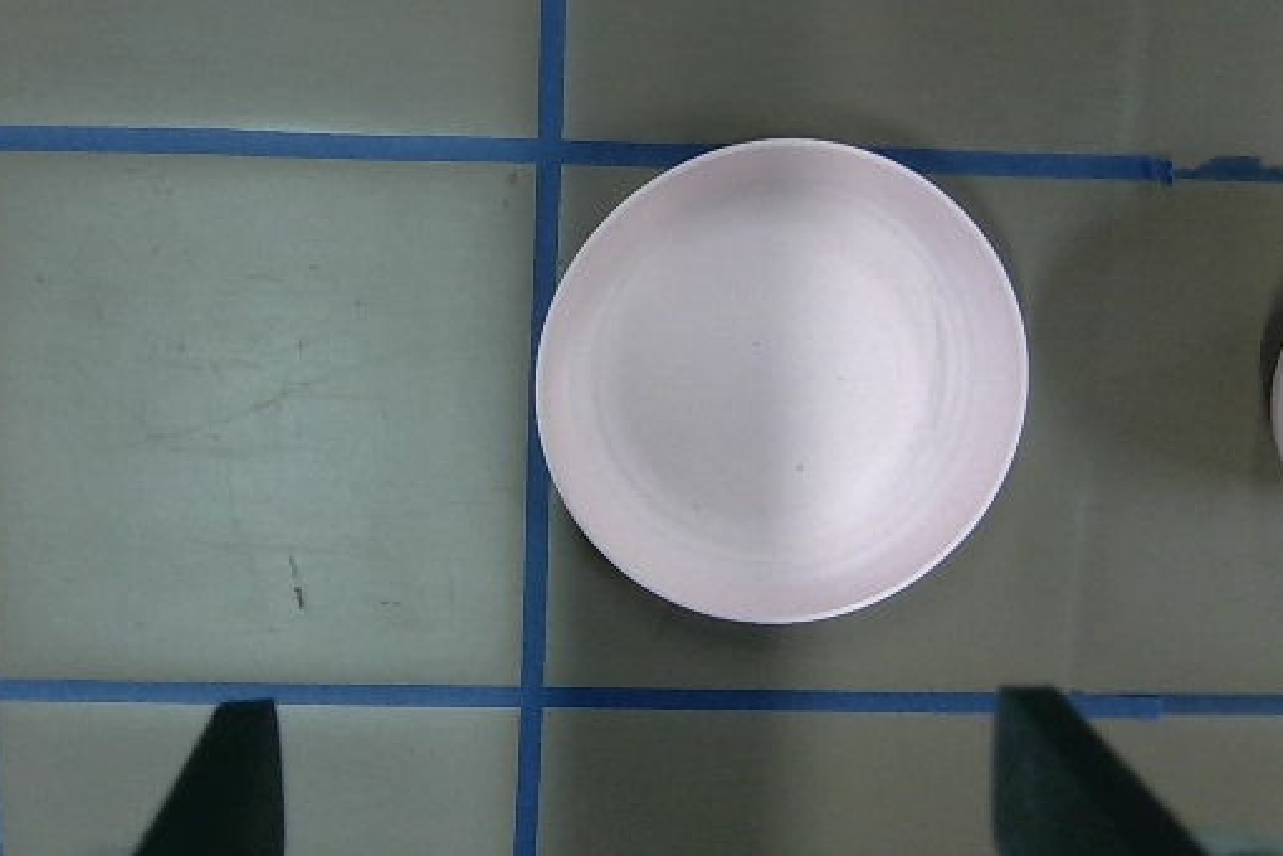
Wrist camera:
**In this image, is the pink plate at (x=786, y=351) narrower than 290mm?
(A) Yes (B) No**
A

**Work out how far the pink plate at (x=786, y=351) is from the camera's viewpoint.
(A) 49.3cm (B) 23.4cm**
A

